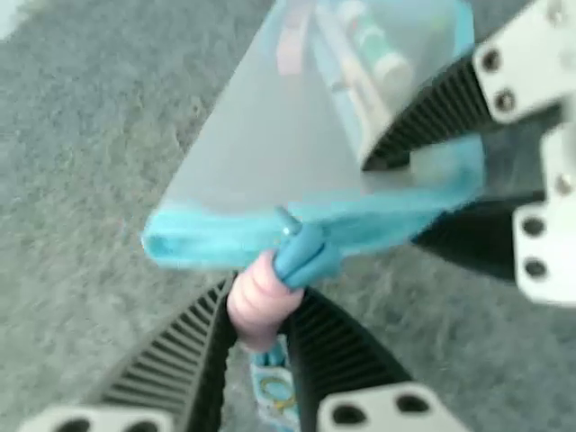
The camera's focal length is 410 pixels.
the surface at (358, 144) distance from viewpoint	203 mm.
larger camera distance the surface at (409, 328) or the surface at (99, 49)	The surface at (99, 49).
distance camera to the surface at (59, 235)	272 mm.
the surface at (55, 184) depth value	285 mm.
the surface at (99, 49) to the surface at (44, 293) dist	185 mm.
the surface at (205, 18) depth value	287 mm.
